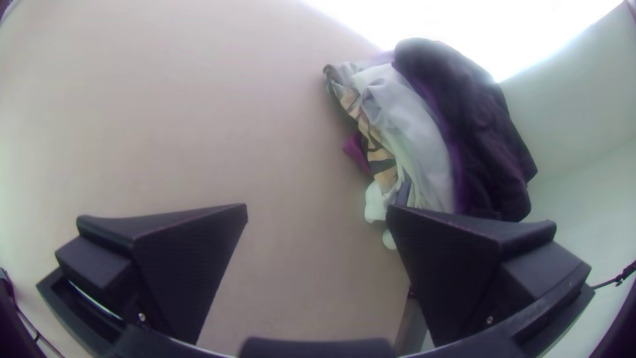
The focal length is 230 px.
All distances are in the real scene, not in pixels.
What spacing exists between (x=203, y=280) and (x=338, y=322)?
24.8 cm

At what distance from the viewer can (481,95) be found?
0.227 m

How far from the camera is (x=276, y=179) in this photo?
0.853ft

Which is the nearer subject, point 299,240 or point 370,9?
point 299,240

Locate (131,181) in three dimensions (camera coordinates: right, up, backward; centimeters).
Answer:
(-19.6, -3.1, -17.8)

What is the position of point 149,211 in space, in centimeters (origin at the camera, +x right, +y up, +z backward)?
(-17.3, -6.0, -18.0)

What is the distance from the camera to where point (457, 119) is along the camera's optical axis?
0.724ft

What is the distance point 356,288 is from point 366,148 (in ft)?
0.631

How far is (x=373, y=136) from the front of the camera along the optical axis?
295 millimetres

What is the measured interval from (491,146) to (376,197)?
16.2cm

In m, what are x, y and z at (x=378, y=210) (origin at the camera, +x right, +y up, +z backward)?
(0.079, -0.077, -0.288)

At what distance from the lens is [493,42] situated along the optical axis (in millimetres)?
485

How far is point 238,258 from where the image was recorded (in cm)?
21.0

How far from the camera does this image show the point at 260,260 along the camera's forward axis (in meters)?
0.220

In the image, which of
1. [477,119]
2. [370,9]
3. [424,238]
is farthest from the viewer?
[370,9]

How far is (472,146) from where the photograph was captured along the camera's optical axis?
8.17 inches

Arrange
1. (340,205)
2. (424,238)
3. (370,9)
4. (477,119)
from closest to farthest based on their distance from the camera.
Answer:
1. (424,238)
2. (477,119)
3. (340,205)
4. (370,9)

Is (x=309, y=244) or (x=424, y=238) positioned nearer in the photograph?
(x=424, y=238)

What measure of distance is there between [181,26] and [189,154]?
0.202m

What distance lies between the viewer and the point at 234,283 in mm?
198

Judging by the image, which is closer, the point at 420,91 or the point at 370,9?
the point at 420,91

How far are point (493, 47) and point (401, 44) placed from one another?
52.8 centimetres

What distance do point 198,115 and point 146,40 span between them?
0.155m
